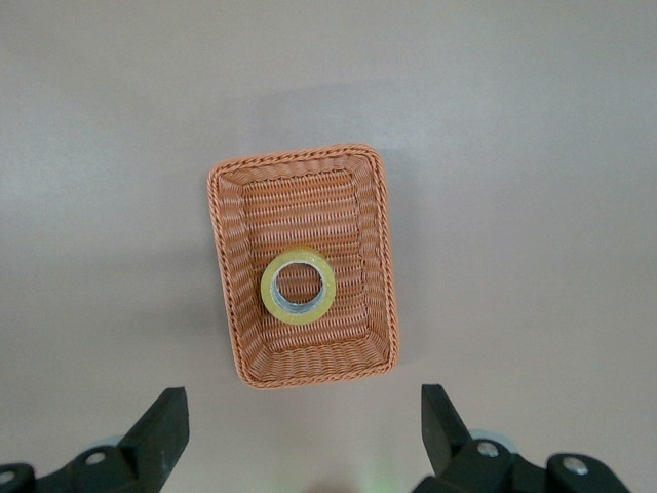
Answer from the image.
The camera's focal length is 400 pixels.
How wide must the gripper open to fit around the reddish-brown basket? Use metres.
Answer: 0.24
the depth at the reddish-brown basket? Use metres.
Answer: 0.60
